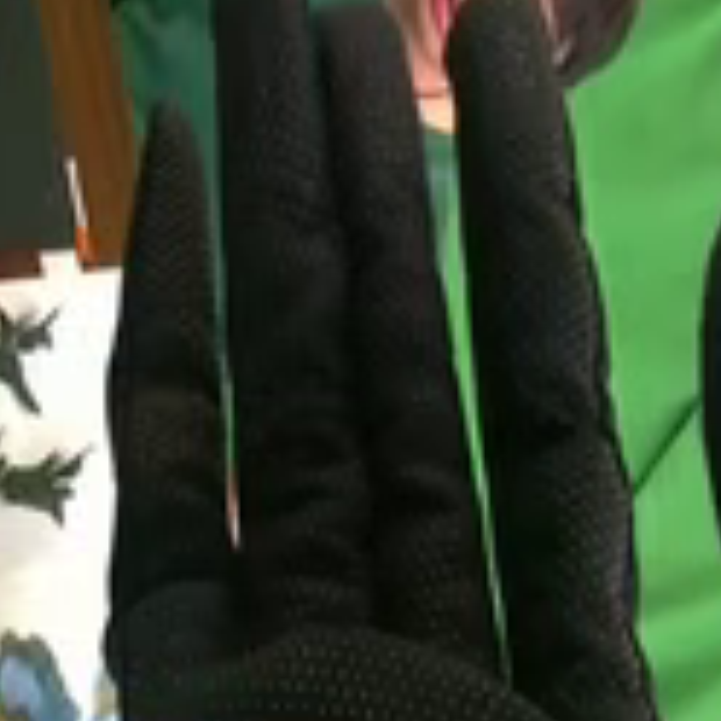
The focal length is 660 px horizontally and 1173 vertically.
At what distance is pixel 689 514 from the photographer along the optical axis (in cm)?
142.3

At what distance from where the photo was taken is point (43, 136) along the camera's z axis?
369mm

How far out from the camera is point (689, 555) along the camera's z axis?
1.44 m

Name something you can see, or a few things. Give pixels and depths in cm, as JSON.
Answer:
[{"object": "blue flower", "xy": [26, 718], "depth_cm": 24.5}]

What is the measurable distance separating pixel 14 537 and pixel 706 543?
1488 mm

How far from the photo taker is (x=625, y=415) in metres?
1.41

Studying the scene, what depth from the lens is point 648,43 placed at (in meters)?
1.42

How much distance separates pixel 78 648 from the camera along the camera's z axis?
314 mm

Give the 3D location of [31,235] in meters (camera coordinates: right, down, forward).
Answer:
(-0.168, -0.036, 0.338)

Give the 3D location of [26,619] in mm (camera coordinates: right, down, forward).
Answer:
(-142, 62, 280)

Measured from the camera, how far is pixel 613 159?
1.42 m

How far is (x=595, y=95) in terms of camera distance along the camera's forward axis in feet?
4.68

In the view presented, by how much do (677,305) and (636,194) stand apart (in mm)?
160
